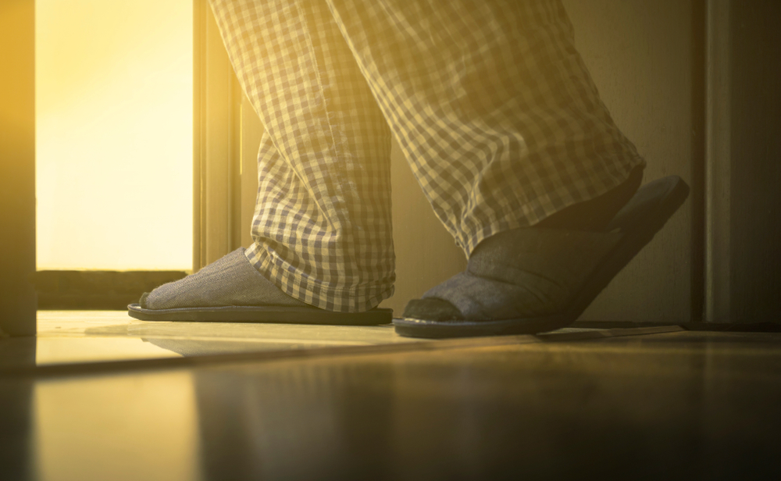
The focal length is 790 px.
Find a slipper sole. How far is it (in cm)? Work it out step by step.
Pixel: (592, 283)
Opposite edges: (402, 335), (688, 194)
Size in the image = √((688 - 402)² + (335 - 194)²) = 319 px
Actual size ≈ 27.5 cm
Depth = focal length × actual size / size in the image = 790 × 27.5 / 319 = 68.1 cm
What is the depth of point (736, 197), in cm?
91.2
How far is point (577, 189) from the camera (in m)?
0.68
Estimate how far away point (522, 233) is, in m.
0.68
